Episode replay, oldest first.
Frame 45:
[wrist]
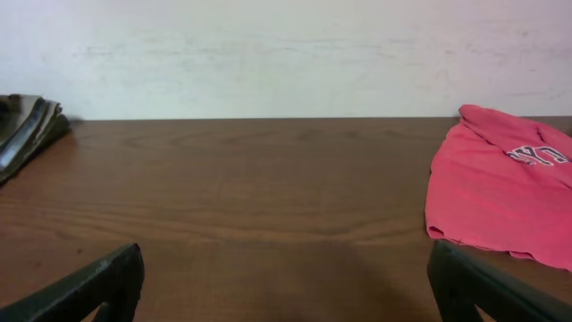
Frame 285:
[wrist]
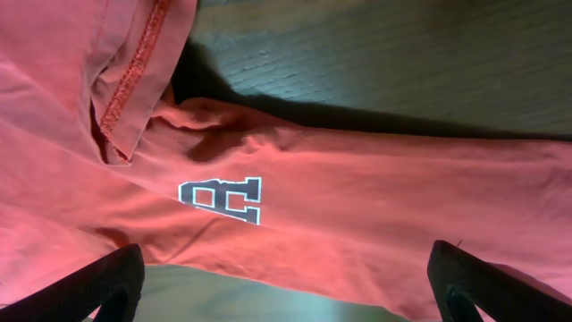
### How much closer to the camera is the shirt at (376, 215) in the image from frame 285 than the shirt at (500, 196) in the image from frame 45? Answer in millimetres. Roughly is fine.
173 millimeters

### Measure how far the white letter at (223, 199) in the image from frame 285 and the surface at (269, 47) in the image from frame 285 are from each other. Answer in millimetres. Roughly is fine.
approx. 94 millimeters

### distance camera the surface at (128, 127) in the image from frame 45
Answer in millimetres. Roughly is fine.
approx. 590 millimeters

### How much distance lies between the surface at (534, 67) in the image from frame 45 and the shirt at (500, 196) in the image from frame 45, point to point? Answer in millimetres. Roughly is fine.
approx. 292 millimeters

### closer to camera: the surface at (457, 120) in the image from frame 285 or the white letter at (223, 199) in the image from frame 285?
the surface at (457, 120) in the image from frame 285

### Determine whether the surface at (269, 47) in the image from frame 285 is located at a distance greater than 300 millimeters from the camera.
nope

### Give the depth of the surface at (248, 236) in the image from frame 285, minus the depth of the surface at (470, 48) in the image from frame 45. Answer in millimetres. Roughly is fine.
-279 millimeters

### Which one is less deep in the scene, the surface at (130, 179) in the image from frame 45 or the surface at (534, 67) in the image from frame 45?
the surface at (130, 179) in the image from frame 45

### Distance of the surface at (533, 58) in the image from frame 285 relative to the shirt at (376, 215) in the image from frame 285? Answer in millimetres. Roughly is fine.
approx. 119 millimeters

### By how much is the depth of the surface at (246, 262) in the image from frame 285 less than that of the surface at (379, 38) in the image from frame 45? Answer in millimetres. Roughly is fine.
266 millimeters

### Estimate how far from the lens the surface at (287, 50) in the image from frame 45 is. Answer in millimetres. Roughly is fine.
approx. 523 millimeters

